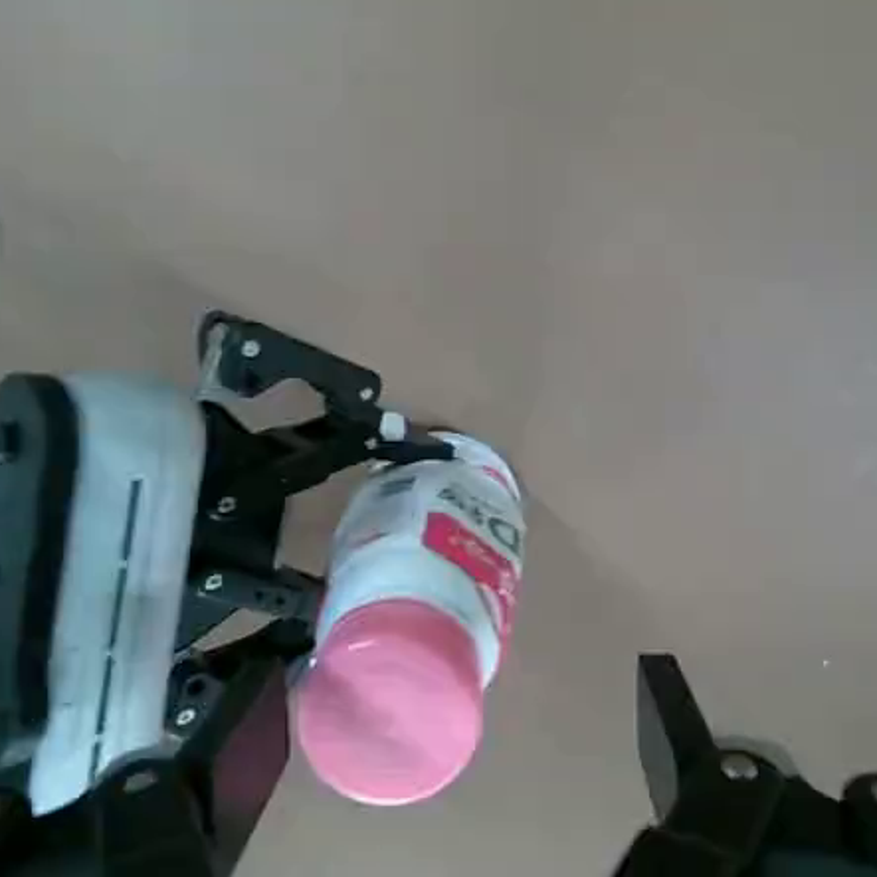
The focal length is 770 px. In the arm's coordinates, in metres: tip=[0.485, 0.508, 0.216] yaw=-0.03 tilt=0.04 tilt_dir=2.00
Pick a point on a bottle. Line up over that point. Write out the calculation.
Bottle: at (412, 634)
Spot straight below the gripper: (467, 673)
Error right in the image ≈ -0.011 m
Error up in the image ≈ 0.008 m
Image right, in the arm's axes = (cos(yaw), sin(yaw)) = (cos(-0.03), sin(-0.03)) = (1.000, -0.030)
Image up, in the arm's axes = (-sin(yaw), cos(yaw)) = (0.030, 1.000)
Move = error right × image right + error up × image up = -0.011 × (1.000, -0.030) + 0.008 × (0.030, 1.000) = (-0.011, 0.008) m
Target = tip + move = (0.485, 0.508) + (-0.011, 0.008) = (0.474, 0.516) m
Distance to move = √((-0.011)² + 0.008²) = 0.014 m
Already lined up (within 0.02 m)? 0.014 < 0.02, so yes
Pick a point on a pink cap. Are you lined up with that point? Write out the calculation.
Pink cap: at (390, 703)
Spot straight below the gripper: (467, 673)
Error right in the image ≈ -0.014 m
Error up in the image ≈ -0.003 m
Image right, in the arm's axes = (cos(yaw), sin(yaw)) = (cos(-0.03), sin(-0.03)) = (1.000, -0.030)
Image up, in the arm's axes = (-sin(yaw), cos(yaw)) = (0.030, 1.000)
Move = error right × image right + error up × image up = -0.014 × (1.000, -0.030) + (-0.003) × (0.030, 1.000) = (-0.014, -0.003) m
Target = tip + move = (0.485, 0.508) + (-0.014, -0.003) = (0.471, 0.505) m
Distance to move = √((-0.014)² + (-0.003)²) = 0.014 m
Lined up (within 0.02 m)? 0.014 < 0.02, so yes
